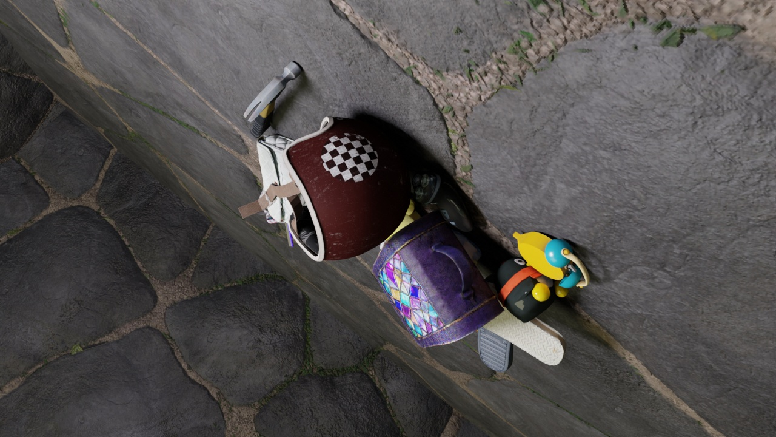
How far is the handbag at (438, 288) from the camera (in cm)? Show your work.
Edges: (400, 229), (467, 335)
True size across the line of sight: about 22.0 cm
Size in the image = sqrt((467 - 400)^2 + (335 - 229)^2) = 125 px
Focal length: about 560 px
Distance from the camera = focal length * true size / size in the image = 560 * 22.0 / 125 = 98.6 cm
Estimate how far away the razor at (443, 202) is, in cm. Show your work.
Edges: (411, 183), (473, 224)
True size across the line of sight: about 12.3 cm
Size in the image = sqrt((473 - 411)^2 + (224 - 183)^2) = 74 px
Distance from the camera = focal length * true size / size in the image = 560 * 12.3 / 74 = 93.1 cm
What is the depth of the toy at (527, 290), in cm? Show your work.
Edges: (503, 262), (546, 309)
True size across the line of sight: about 11.0 cm
Size in the image = sqrt((546 - 503)^2 + (309 - 262)^2) = 64 px
Distance from the camera = focal length * true size / size in the image = 560 * 11.0 / 64 = 96.2 cm
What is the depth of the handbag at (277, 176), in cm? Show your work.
Edges: (275, 134), (275, 223)
True size across the line of sight: about 20.2 cm
Size in the image = 223 - 134 = 89 px
Distance from the camera = focal length * true size / size in the image = 560 * 20.2 / 89 = 127.1 cm
